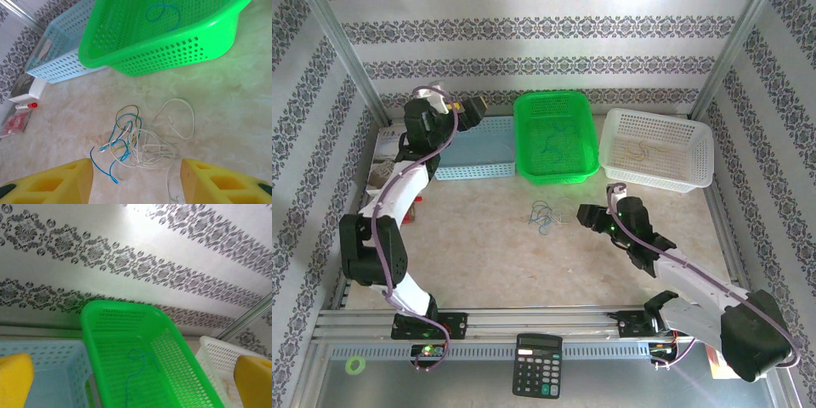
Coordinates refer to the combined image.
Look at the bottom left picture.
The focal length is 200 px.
Prompt: How far must the jaws travel forward to reach the level of the green basket at (109, 346)? Report lengths in cm.
Response: 31.5 cm

Prompt: What's the horizontal offset of the green basket at (109, 346) from the tool tip in this view? Report lengths in cm.
Response: 5.8 cm left

